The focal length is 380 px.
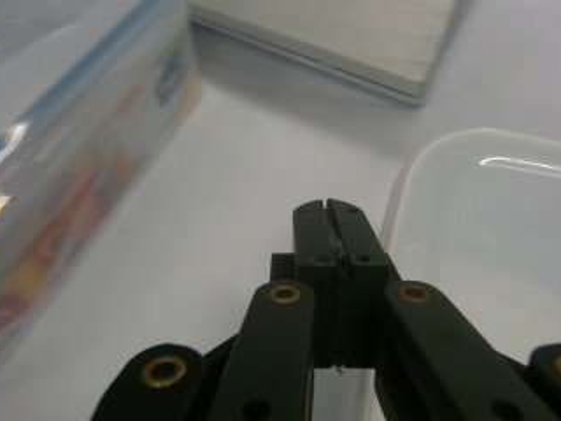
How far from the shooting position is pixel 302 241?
3.50 inches

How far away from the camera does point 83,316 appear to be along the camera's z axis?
0.519 feet

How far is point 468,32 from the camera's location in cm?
24.1

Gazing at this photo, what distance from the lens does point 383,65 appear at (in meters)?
0.205

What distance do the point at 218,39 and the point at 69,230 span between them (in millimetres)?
151

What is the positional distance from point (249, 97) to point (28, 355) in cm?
16.0

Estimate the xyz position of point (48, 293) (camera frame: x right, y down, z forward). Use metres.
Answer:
(-0.097, 0.035, 0.162)

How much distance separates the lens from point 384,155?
195 mm

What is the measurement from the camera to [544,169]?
0.185m

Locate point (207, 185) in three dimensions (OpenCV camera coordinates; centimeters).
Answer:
(-3.6, -1.3, 18.9)

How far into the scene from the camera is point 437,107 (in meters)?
0.209

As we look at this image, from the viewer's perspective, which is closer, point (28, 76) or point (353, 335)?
point (353, 335)

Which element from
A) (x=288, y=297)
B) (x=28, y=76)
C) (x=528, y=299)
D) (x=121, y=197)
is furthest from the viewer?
(x=121, y=197)

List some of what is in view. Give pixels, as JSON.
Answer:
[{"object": "lidded box", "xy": [27, 176]}, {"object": "open clear tub", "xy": [533, 244]}]

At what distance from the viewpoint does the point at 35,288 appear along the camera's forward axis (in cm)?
15.4

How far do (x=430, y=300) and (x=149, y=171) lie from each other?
0.527 ft

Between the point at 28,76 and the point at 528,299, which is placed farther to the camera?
the point at 528,299

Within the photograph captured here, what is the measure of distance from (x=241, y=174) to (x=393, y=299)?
13.3 centimetres
